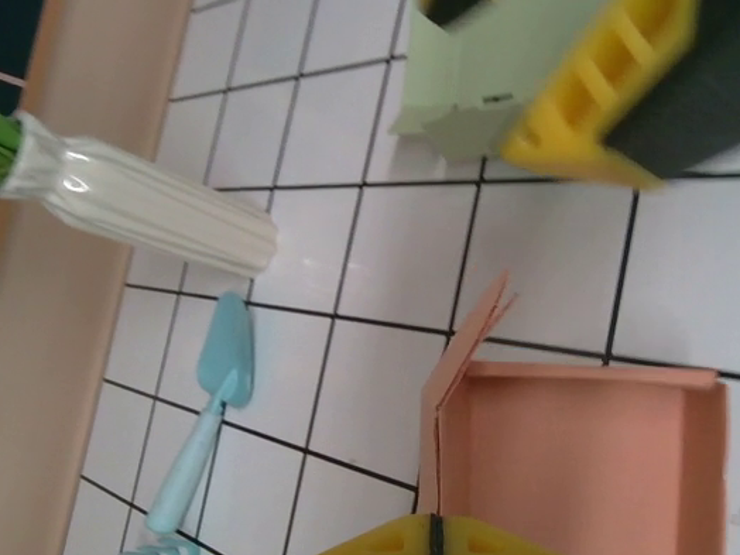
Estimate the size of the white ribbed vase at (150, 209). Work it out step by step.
True size ≈ 18.0 cm
Endpoints: (17, 156), (272, 258)
Size in pixels = √((272 - 17)² + (258 - 156)²) = 275 px
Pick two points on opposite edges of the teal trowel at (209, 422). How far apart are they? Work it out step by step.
True size ≈ 18.5 cm
Endpoints: (175, 529), (246, 311)
Size in pixels = √((246 - 175)² + (529 - 311)²) = 229 px
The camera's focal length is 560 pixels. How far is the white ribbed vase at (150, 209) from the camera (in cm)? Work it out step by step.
Depth = focal length × true size / size in pixels = 560 × 18.0 / 275 = 36.7 cm
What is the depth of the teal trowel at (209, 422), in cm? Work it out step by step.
Depth = focal length × true size / size in pixels = 560 × 18.5 / 229 = 45.2 cm
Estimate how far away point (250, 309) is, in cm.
46.1
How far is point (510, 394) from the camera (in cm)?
31.6
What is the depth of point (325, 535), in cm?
38.1
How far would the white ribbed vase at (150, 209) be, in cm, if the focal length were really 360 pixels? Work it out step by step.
Depth = focal length × true size / size in pixels = 360 × 18.0 / 275 = 23.6 cm
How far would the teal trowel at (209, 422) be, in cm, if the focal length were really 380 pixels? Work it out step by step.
Depth = focal length × true size / size in pixels = 380 × 18.5 / 229 = 30.7 cm
